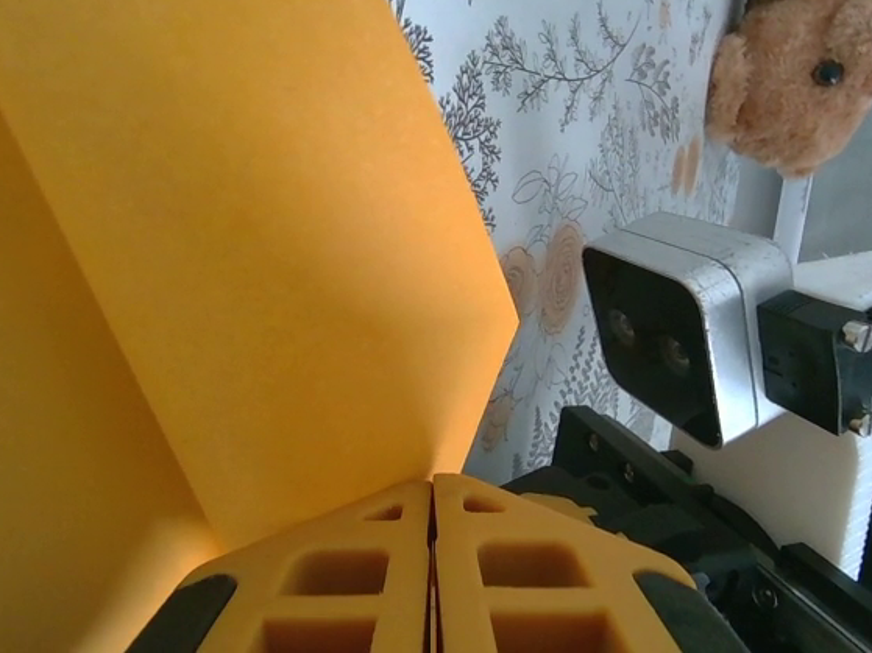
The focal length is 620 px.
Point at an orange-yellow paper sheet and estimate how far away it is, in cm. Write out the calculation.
Pixel: (217, 106)
Endpoints: (72, 248), (417, 74)
Size in the image = sqrt((417 - 72)^2 + (248 - 74)^2) = 386 px
Actual size: about 4.3 cm
Distance = focal length * actual size / size in the image = 620 * 4.3 / 386 = 6.9 cm
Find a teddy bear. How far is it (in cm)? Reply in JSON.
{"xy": [821, 41], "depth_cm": 36.3}
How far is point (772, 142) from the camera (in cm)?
39.3
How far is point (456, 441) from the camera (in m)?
0.096
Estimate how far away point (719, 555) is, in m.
0.125
